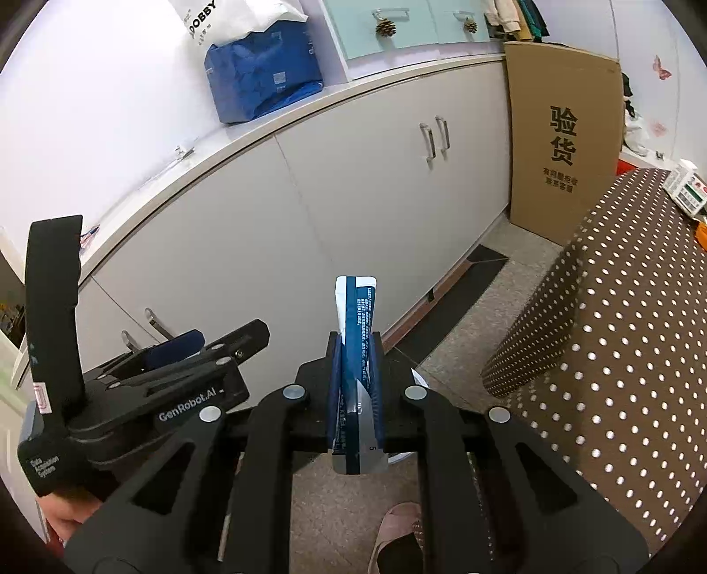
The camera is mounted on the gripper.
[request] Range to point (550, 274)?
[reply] approx. 8.2 inches
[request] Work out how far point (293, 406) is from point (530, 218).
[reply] approx. 50.0 inches
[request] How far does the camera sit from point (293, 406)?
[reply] approx. 2.8 inches
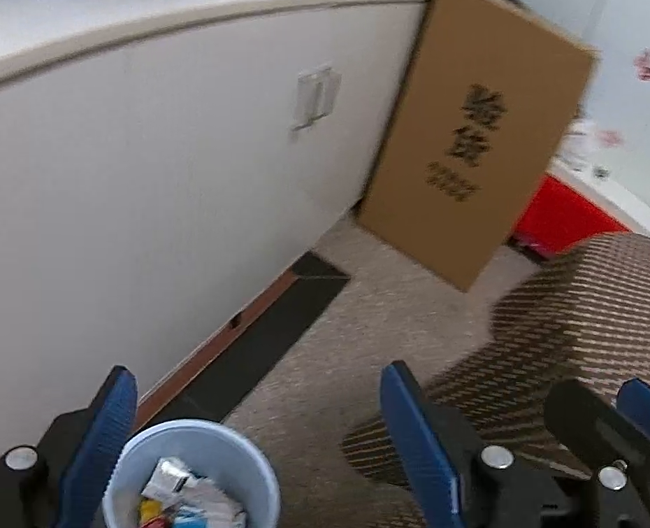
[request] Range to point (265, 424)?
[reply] approx. 34.5 inches
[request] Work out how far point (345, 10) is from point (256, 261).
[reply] approx. 20.9 inches
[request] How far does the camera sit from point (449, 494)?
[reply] approx. 2.8 inches
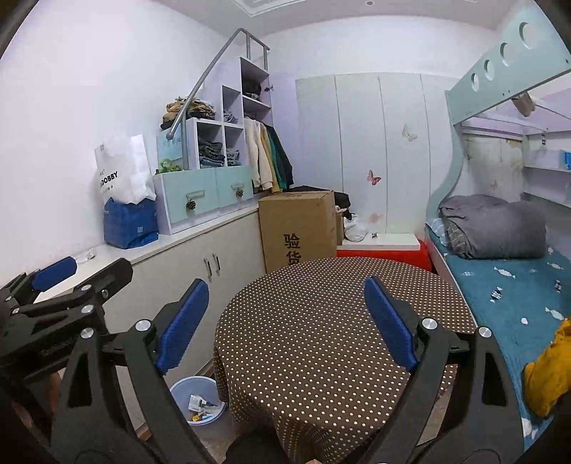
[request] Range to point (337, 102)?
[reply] approx. 67.7 inches
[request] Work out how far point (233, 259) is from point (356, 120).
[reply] approx. 58.7 inches
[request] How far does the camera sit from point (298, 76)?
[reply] approx. 70.0 inches
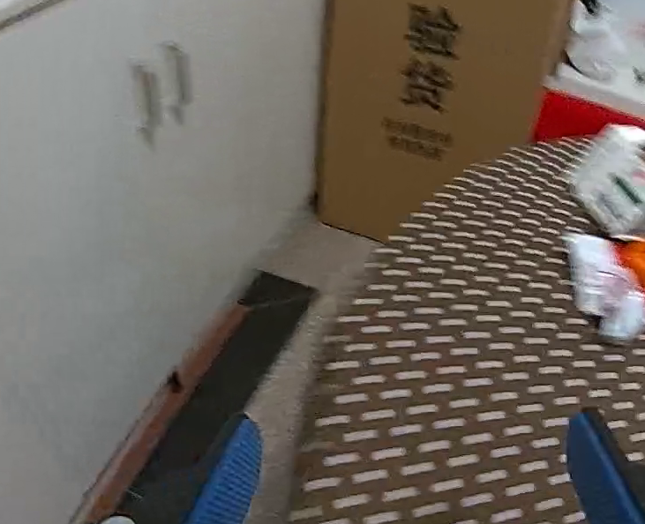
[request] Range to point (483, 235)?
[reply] approx. 10.9 inches
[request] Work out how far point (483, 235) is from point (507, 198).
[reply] approx. 1.6 inches
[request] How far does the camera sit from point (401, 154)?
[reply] approx. 46.0 inches
